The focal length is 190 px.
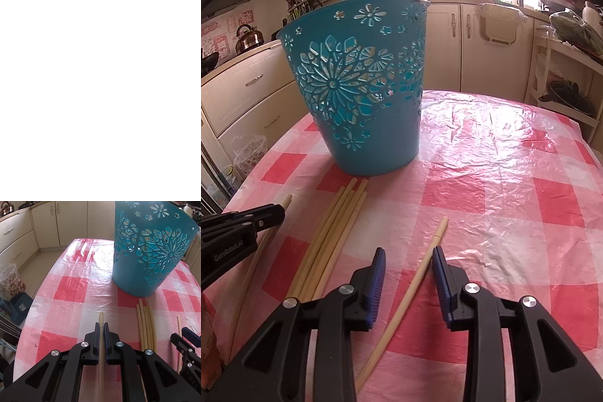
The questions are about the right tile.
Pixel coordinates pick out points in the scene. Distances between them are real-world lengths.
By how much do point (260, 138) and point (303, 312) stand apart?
104.8 cm

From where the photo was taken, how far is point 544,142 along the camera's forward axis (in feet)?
0.662

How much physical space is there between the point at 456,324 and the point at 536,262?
9.4 cm

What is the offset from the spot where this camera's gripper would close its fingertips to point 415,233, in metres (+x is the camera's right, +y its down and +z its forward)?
(0.003, -0.016, 0.015)

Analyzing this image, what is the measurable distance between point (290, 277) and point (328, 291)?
0.123 feet

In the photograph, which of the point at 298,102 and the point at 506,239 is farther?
the point at 298,102

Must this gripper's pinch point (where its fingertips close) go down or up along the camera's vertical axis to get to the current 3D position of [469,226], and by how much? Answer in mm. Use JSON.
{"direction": "up", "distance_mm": 21}

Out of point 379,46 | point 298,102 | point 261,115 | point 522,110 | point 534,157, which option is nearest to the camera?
point 379,46

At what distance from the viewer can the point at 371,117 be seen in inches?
5.35

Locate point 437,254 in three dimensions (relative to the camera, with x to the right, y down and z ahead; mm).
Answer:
(22, 33, 113)

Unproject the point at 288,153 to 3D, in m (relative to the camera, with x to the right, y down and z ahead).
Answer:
(-0.168, -0.071, 0.239)

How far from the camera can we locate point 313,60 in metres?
0.093

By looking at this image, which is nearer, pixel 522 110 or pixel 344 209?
pixel 344 209

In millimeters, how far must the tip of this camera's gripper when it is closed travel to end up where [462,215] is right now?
56

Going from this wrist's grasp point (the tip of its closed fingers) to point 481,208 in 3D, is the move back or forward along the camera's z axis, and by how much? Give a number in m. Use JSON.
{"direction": "forward", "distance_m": 0.022}

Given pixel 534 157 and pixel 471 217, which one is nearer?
pixel 471 217

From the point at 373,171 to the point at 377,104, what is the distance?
70mm

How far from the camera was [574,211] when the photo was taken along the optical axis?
13.0cm

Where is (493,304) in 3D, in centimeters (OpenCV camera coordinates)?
(3.6, 4.1, 6.1)

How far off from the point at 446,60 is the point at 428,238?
1029 millimetres

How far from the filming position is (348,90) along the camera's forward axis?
0.114 m

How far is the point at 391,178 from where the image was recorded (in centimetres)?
18.3

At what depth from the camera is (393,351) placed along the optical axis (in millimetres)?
88

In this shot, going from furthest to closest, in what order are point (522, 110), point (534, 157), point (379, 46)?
1. point (522, 110)
2. point (534, 157)
3. point (379, 46)

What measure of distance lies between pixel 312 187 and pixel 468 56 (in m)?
1.000

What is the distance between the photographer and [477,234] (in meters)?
0.135

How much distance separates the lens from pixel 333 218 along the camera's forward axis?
158 mm
